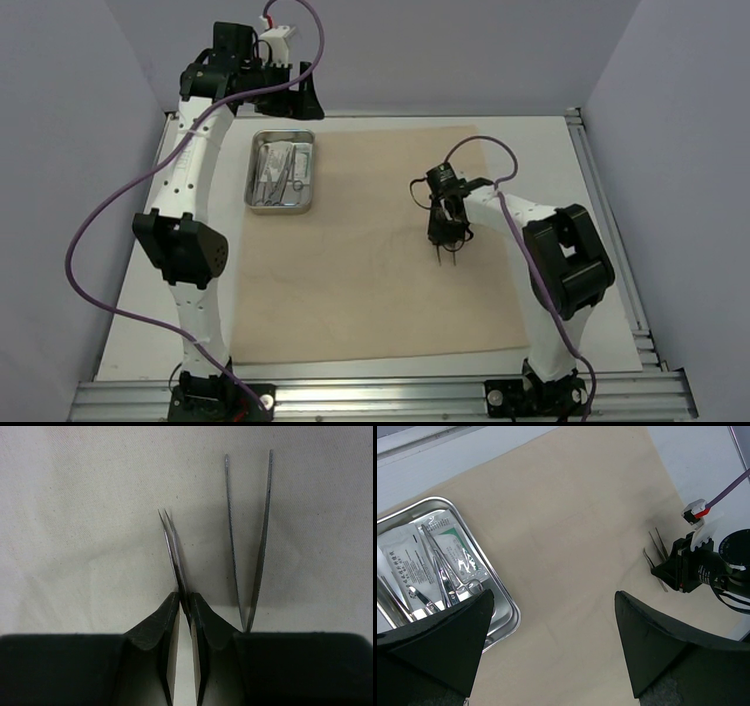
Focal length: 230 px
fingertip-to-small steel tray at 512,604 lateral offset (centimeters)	8 to the left
